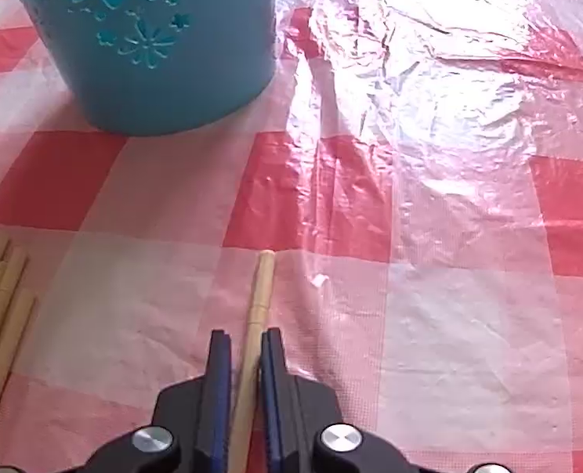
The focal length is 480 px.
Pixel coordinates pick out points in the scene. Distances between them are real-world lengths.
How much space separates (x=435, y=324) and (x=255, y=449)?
61 millimetres

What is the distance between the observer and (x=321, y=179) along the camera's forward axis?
0.171m

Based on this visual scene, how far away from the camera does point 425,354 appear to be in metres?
0.128

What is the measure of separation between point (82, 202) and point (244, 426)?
0.108 meters

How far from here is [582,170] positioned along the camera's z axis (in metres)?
0.166

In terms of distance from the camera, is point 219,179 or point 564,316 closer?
point 564,316

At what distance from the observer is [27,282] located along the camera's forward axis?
0.150 metres

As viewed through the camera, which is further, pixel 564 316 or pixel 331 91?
pixel 331 91

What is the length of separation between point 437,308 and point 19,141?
195mm

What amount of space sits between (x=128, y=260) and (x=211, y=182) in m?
0.043

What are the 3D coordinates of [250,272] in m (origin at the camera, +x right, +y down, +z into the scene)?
(-0.013, 0.011, 0.149)

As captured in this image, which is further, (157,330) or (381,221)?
(381,221)

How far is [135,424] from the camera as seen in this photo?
0.119 m

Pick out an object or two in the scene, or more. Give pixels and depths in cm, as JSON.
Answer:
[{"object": "checked tablecloth", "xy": [523, 191], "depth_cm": 16.2}]

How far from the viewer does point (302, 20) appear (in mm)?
244

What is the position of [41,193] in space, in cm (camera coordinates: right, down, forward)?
(-10.1, -1.7, 17.7)

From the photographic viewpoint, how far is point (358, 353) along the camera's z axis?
0.423 feet

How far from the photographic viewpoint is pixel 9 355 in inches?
5.19
